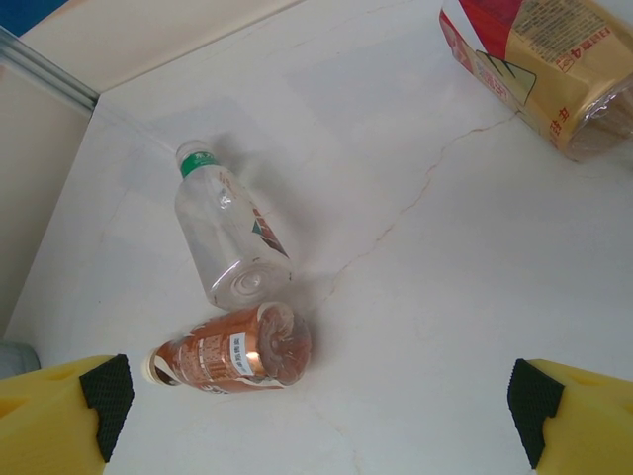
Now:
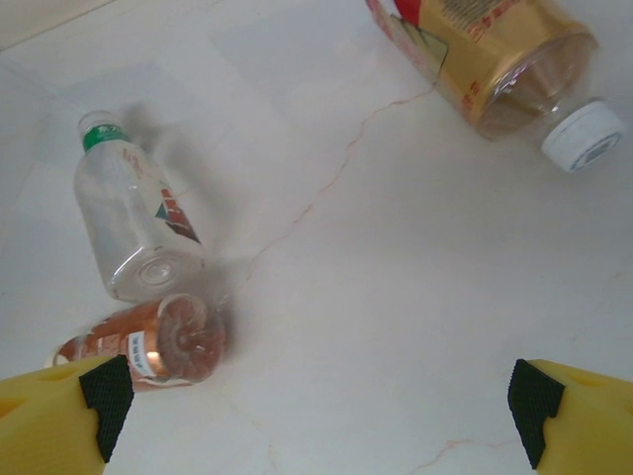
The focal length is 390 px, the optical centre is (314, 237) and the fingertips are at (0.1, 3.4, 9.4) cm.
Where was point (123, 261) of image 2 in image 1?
[224, 270]
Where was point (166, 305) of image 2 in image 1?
[264, 310]
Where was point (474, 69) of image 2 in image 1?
[563, 97]
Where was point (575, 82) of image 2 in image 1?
out of view
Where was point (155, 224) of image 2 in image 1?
[253, 238]
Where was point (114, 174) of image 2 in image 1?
[212, 195]
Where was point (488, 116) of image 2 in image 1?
[577, 139]
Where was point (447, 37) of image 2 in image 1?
[535, 68]
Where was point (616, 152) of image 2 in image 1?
out of view
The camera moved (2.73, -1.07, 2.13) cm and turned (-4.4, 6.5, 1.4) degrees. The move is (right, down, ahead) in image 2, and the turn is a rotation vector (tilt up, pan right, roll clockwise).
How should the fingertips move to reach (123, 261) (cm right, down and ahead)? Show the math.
Same point in image 1: (224, 270)
Lens distortion: small
Without the rotation = (224, 270) rotated by (4.4, -6.5, -1.4) degrees = (177, 243)
Disparity in x = 177 - 123 = 54 px
Pixels from centre = 177 - 314 = -137 px
Depth = (focal length · move right - pixels from centre · move ahead) / disparity = (390 · 2.73 - (-137) · 2.13) / 54 = (1064.7 - (-291.81)) / 54 = 1356.51 / 54 = 25.1 cm
Right of the camera ≈ -12.4 cm
Down from the camera ≈ 1.6 cm
Offset = (right, down, depth) - fingertips = (-12.4, 1.6, 25.1) - (0.1, 3.4, 9.4) = (-12.5, -1.8, 15.7) cm
Would closing now pinch that exact spot? no
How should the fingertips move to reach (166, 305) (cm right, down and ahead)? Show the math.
Same point in image 1: (264, 310)
Lens distortion: small
Without the rotation = (264, 310) rotated by (4.4, -6.5, -1.4) degrees = (220, 282)
Disparity in x = 220 - 166 = 54 px
Pixels from centre = 220 - 314 = -94 px
Depth = (focal length · move right - pixels from centre · move ahead) / disparity = (390 · 2.73 - (-94) · 2.13) / 54 = (1064.7 - (-200.22)) / 54 = 1264.92 / 54 = 23.4 cm
Right of the camera = (x - centre x) · depth / focal length = (166 - 314) · 23.4 / 390 = -8.9 cm
Down from the camera = (y - centre y) · depth / focal length = (305 - 237) · 23.4 / 390 = 4.1 cm
Offset = (right, down, depth) - fingertips = (-8.9, 4.1, 23.4) - (0.1, 3.4, 9.4) = (-9.0, 0.7, 14.0) cm
Would closing now pinch that exact spot? no
